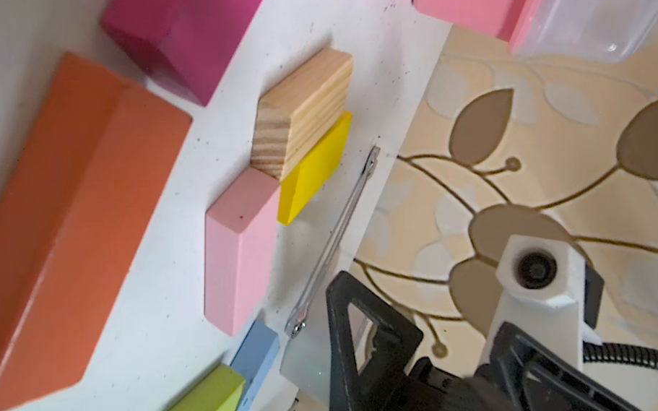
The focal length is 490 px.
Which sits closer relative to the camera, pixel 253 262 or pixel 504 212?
pixel 253 262

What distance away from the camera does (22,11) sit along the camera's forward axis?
0.064 metres

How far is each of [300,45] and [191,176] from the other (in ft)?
0.233

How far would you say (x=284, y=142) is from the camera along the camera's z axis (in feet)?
0.561

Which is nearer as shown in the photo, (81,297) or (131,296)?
(81,297)

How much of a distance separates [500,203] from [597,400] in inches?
16.62

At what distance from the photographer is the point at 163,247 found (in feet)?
0.471

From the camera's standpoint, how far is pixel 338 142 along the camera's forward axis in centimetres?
23.3

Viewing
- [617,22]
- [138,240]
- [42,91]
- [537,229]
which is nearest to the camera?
[42,91]

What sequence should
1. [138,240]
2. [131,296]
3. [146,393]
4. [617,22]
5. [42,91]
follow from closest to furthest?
[42,91], [138,240], [131,296], [146,393], [617,22]

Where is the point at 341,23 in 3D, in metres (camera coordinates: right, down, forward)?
(0.005, -0.077, 0.217)

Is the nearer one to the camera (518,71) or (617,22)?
(617,22)

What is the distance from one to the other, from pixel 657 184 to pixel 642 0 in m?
0.387

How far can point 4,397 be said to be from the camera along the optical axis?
0.076 meters

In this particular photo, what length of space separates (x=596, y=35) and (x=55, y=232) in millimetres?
323

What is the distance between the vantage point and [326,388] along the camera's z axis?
1.373 ft

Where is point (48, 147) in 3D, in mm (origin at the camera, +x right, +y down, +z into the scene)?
(-49, -9, 75)

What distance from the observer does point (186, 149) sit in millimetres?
132

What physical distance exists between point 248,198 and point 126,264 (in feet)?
0.251

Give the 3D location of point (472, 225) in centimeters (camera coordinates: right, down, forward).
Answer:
(16.3, 1.7, 65.3)

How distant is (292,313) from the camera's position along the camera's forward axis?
0.379 meters

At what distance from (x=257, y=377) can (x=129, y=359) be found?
5.17 inches

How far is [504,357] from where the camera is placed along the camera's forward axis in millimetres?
219
